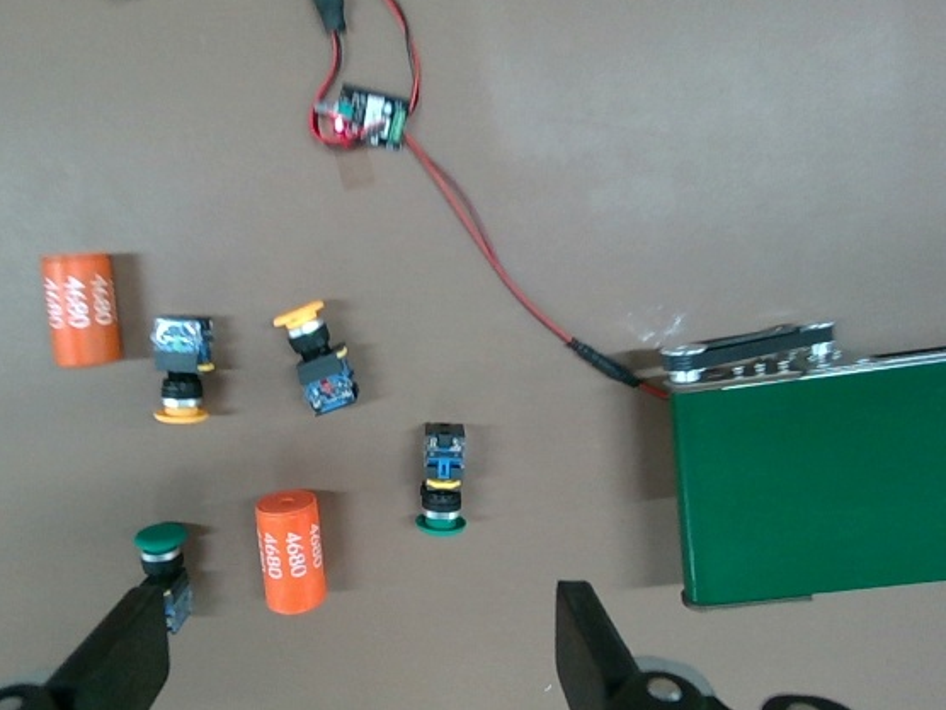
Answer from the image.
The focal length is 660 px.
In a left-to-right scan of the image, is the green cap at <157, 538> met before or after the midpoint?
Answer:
before
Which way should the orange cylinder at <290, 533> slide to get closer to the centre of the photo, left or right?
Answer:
right
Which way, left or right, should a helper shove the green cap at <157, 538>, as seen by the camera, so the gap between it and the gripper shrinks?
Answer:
right
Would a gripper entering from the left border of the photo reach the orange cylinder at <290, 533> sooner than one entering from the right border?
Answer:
yes
